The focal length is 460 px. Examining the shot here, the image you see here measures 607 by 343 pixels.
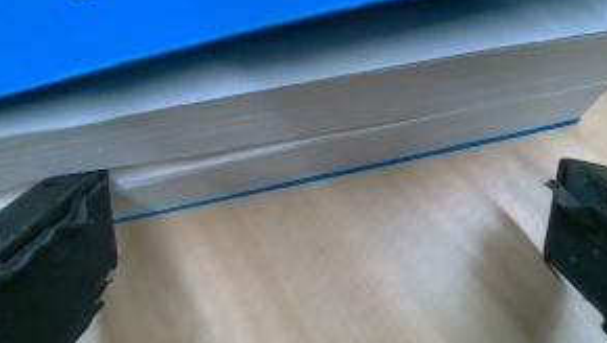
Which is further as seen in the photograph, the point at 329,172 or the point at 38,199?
the point at 329,172

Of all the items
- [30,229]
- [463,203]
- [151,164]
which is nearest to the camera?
[30,229]

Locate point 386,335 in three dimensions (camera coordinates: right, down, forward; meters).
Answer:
(0.017, 0.033, 0.095)

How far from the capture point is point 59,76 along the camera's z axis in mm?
73

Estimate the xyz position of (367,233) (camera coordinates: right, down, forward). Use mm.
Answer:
(14, 14, 103)

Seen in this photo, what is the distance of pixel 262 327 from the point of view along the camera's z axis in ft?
0.312

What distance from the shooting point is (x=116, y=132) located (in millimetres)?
71

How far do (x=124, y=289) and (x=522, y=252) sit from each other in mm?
86

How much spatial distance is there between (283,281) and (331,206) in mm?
20

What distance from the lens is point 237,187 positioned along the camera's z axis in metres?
0.105

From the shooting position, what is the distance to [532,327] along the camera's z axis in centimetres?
9.6

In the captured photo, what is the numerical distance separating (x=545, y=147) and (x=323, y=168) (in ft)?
0.181

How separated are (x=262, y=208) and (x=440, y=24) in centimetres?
5.5

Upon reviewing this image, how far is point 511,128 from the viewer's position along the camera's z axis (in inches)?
4.39

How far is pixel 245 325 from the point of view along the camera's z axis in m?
0.095

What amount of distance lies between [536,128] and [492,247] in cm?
3.4

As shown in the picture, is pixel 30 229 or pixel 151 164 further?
pixel 151 164

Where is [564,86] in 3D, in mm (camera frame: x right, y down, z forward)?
(58, -19, 102)

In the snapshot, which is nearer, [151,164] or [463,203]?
[151,164]

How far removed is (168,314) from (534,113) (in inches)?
3.72

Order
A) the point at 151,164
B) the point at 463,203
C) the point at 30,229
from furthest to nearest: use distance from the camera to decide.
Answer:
the point at 463,203, the point at 151,164, the point at 30,229

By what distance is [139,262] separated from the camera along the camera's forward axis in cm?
9.9

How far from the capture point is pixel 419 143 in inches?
4.23
